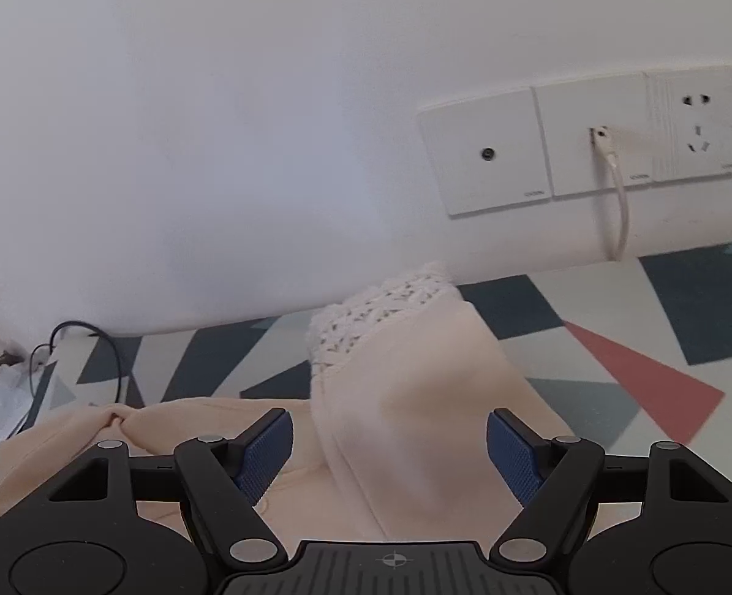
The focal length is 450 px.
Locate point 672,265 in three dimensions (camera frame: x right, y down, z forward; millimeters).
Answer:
(243, -27, 306)

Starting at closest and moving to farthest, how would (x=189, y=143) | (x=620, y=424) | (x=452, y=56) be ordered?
(x=620, y=424) → (x=452, y=56) → (x=189, y=143)

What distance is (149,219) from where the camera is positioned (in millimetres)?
413

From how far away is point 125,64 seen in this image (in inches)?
12.38

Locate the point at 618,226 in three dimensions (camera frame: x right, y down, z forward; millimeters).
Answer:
(203, -59, 329)

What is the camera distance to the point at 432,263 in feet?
1.27

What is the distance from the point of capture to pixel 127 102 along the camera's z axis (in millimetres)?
337

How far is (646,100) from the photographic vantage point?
0.26 m

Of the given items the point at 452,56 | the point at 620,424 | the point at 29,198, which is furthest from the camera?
the point at 29,198

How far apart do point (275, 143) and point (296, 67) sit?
6.5 centimetres

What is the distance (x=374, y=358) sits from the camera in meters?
0.26

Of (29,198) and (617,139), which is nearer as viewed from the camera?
(617,139)

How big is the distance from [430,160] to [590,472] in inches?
11.37

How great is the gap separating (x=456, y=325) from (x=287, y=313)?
0.23m

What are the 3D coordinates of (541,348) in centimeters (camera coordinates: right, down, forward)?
(12.2, 3.5, 30.1)

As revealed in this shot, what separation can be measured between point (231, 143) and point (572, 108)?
0.26 metres

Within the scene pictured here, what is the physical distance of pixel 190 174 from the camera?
375mm

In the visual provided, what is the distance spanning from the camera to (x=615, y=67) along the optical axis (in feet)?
0.84

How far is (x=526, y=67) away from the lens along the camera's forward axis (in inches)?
10.75

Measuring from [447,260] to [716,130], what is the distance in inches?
9.95

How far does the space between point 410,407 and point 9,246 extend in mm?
573

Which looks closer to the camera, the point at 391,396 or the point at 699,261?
the point at 391,396

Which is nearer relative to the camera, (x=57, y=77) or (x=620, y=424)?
(x=620, y=424)
